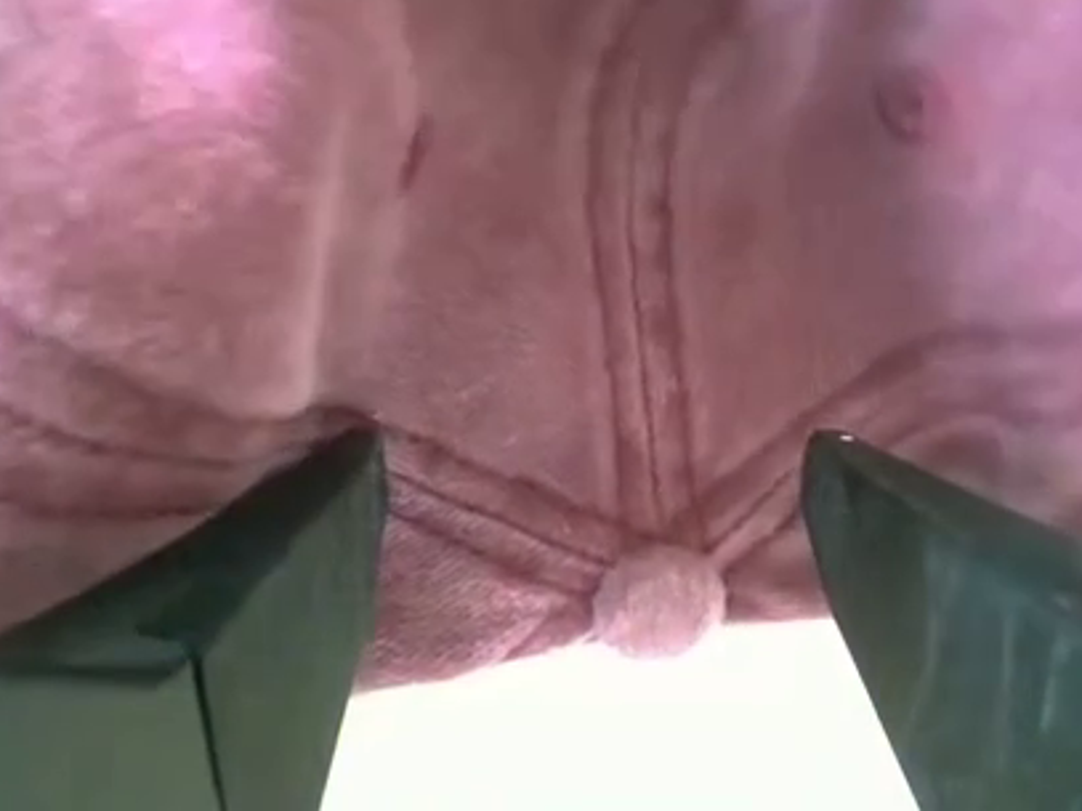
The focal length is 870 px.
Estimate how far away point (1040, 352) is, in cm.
12.4
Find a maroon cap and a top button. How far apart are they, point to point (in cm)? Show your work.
Maroon cap: at (575, 171), depth ≈ 11.4 cm
Top button: at (657, 599), depth ≈ 11.7 cm
Offset across the image ≈ 5.8 cm
Depth offset = 11.7 - 11.4 = 0.3 cm
Distance = √(offset across the image² + depth offset²) = √(5.8² + 0.3²) = 5.8 cm
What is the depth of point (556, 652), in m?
0.119
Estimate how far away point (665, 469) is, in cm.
11.7
